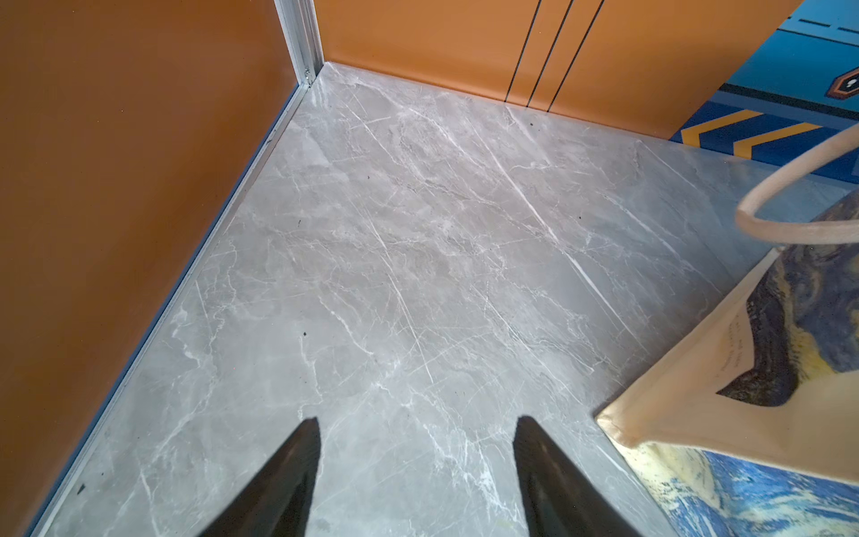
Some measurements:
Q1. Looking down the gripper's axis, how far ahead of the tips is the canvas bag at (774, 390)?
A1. 0.082 meters more.

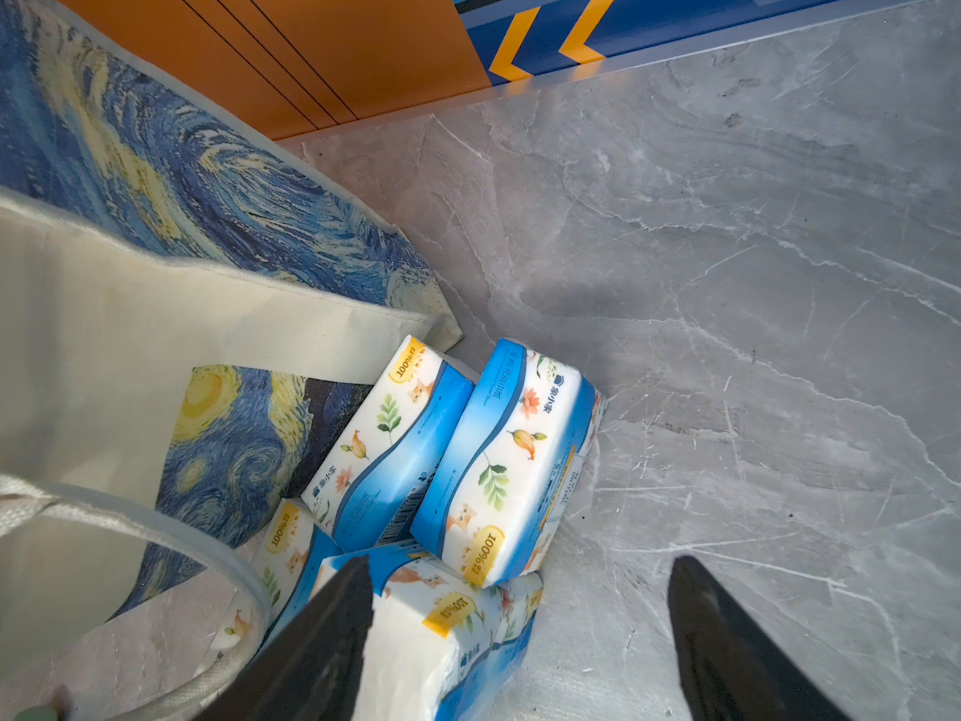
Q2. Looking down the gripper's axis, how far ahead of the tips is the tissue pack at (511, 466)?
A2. 0.129 meters more.

